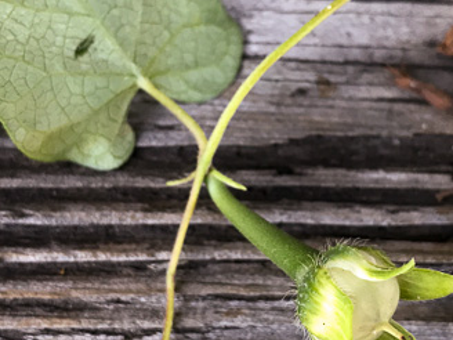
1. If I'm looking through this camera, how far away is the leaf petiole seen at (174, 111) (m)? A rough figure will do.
0.19 m, roughly.
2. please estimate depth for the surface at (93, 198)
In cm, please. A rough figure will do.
The surface at (93, 198) sits about 20 cm away.
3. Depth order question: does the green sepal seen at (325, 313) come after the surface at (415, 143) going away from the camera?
Nope
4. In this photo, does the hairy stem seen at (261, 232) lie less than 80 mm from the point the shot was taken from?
Nope
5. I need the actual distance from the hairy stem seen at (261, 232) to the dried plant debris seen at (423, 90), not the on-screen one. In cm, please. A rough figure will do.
Just about 4 cm.
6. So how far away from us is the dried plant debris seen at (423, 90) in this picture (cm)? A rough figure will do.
That's 20 cm.
